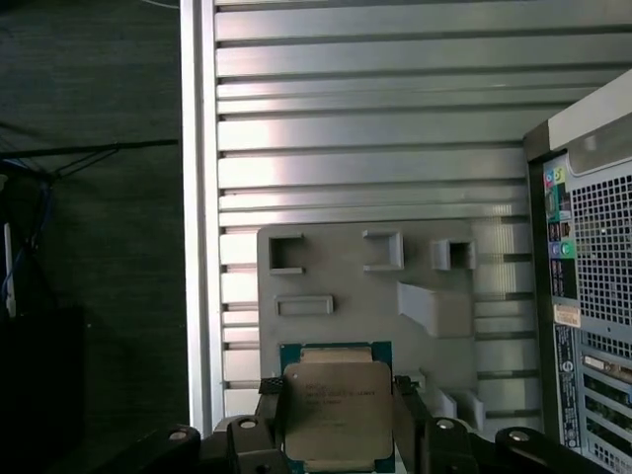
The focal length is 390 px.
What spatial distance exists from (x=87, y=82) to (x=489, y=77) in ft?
4.40

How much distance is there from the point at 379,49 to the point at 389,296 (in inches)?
10.26

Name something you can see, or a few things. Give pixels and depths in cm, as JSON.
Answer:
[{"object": "cpu", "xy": [336, 409], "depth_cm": 15.3}]

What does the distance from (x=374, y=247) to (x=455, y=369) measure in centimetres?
14.8

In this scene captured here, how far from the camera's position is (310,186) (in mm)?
409

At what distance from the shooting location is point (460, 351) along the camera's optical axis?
394 mm

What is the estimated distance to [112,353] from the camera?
48.38 inches

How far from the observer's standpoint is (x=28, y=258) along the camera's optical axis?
1.14 m

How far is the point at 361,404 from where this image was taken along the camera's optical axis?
153 mm

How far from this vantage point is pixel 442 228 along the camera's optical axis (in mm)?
400

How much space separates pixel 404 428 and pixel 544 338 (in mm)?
321

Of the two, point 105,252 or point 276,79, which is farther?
point 105,252

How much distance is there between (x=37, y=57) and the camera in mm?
1305

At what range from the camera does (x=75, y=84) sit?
4.253ft

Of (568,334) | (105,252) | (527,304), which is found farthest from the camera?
(105,252)

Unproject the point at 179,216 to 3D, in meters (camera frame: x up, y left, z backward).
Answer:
(0.078, 0.432, -1.255)

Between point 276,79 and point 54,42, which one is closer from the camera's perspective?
point 276,79

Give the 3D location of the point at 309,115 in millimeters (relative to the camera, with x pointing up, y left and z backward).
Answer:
(133, 5, -413)
